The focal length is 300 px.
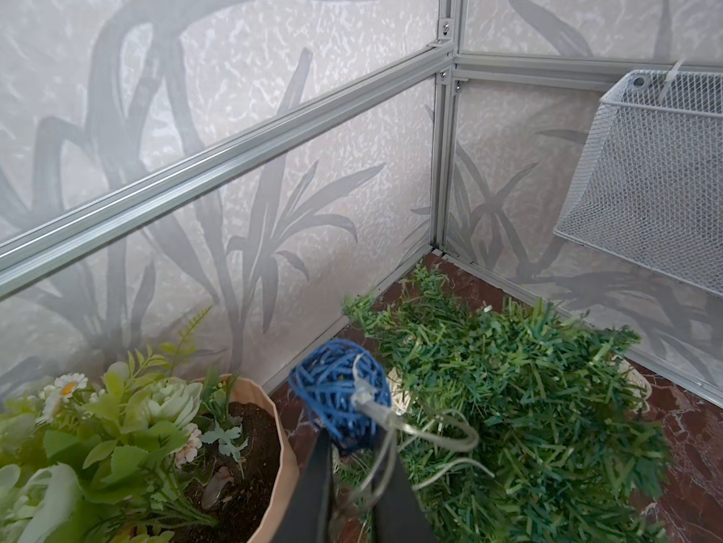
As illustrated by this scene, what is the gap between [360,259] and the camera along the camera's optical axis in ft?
2.105

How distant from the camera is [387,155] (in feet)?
1.864

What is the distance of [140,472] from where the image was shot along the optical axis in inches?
9.15

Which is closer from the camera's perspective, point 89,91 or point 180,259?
point 89,91

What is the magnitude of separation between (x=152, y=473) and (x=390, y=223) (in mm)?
541

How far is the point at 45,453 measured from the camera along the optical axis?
0.692 ft

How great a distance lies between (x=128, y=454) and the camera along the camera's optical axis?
0.690ft

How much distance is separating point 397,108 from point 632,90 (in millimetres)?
311

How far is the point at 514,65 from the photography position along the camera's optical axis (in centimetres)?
47.1

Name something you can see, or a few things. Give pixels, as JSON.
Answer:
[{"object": "thin-wired string lights", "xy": [340, 399]}]

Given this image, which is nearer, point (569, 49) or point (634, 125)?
point (634, 125)

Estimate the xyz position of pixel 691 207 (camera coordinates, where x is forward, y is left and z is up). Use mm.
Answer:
(420, -432, 79)

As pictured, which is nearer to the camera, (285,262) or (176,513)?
(176,513)

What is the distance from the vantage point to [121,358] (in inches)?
14.73

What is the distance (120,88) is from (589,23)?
0.558m

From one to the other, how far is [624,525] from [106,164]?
0.461m

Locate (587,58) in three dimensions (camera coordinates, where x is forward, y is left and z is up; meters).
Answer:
(0.429, -0.307, 0.272)

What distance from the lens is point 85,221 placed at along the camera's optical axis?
26.6cm
